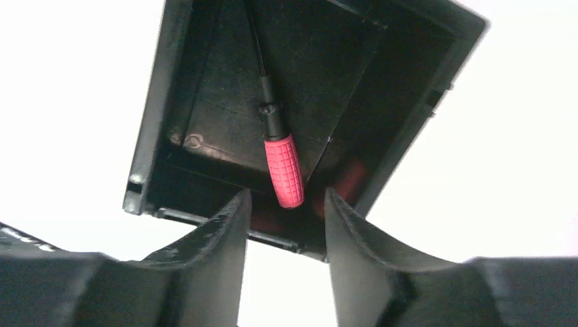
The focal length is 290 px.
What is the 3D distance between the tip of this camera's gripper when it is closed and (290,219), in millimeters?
71

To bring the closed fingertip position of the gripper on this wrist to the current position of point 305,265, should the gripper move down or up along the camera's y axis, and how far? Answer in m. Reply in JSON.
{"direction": "down", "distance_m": 0.082}

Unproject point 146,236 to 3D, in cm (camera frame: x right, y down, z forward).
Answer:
(-12.3, 6.2, 24.9)

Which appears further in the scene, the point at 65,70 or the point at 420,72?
the point at 65,70

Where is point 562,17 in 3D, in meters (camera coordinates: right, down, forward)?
(0.180, -0.097, 0.193)

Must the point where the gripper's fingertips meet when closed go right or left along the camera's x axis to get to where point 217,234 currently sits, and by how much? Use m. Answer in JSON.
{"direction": "left", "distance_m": 0.021}

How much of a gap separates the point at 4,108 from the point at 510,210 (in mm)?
410

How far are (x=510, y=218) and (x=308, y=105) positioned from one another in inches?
9.16

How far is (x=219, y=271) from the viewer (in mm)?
86

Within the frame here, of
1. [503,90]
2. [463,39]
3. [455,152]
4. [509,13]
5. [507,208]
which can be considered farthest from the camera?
[507,208]

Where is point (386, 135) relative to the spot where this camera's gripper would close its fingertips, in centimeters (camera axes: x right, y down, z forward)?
(5.0, -3.1, 0.0)

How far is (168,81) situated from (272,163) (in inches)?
3.64

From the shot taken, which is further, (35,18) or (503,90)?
(503,90)

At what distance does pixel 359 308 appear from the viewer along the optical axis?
0.08 m

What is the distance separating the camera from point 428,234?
0.916 feet

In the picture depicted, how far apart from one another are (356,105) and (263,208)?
98 mm

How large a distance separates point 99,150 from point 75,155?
1.8cm

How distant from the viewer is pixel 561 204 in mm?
277

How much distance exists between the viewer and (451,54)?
12.2 centimetres

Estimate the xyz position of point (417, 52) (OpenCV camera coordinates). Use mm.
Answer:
(62, -55, 145)

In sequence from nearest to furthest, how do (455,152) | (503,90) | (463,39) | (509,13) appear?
(463,39) → (509,13) → (503,90) → (455,152)

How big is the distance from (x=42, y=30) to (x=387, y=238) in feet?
0.71

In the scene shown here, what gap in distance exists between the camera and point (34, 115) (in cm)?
19.2

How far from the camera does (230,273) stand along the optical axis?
0.334ft

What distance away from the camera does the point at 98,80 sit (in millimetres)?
185

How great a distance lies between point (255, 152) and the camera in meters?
0.22
